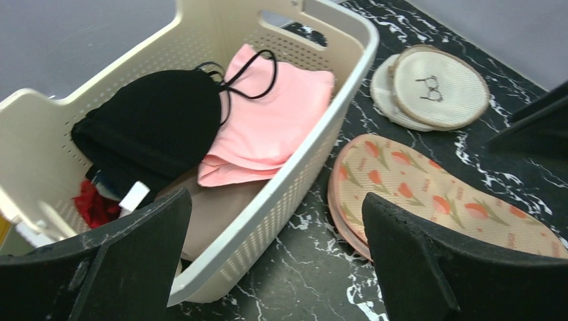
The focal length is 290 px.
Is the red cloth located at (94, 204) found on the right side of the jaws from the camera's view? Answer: No
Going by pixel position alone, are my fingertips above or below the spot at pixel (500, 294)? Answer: Above
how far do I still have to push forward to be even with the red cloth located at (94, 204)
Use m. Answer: About 0.101 metres
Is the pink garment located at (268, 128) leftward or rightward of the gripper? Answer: Left
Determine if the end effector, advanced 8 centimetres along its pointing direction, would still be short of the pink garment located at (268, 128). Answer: Yes
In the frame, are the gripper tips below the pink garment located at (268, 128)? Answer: Yes
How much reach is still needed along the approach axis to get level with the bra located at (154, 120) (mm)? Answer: About 140 millimetres
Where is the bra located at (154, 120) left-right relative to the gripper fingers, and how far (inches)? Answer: Left 5.0 inches
